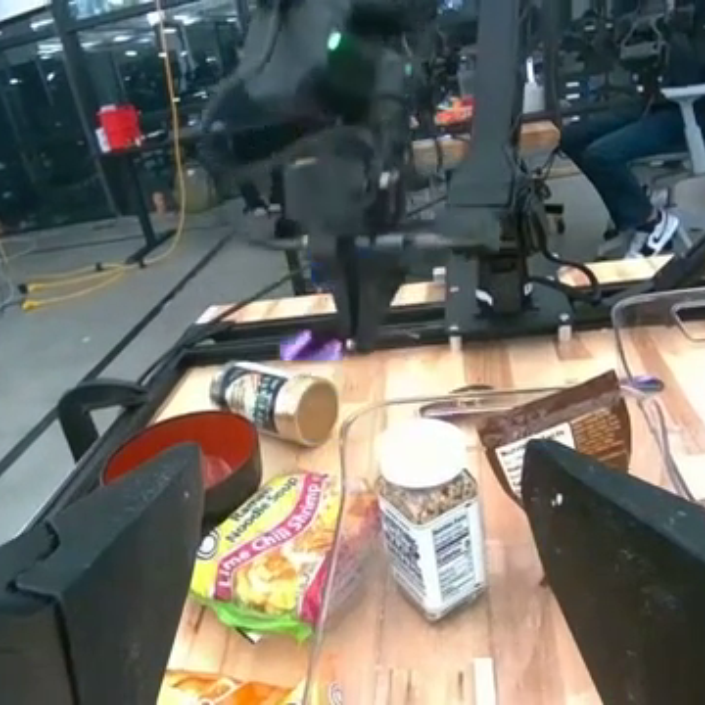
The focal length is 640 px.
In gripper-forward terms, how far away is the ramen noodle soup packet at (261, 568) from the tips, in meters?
Approximately 0.208 m

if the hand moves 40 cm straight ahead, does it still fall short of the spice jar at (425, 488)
No

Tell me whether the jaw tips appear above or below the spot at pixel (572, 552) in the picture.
Above

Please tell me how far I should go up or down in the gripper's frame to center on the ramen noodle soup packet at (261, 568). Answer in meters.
Down: 0.185 m

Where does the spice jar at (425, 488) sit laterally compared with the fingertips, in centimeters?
Right: 4.5 cm

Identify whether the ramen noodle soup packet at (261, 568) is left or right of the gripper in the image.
Left

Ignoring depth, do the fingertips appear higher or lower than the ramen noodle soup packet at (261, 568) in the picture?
Higher

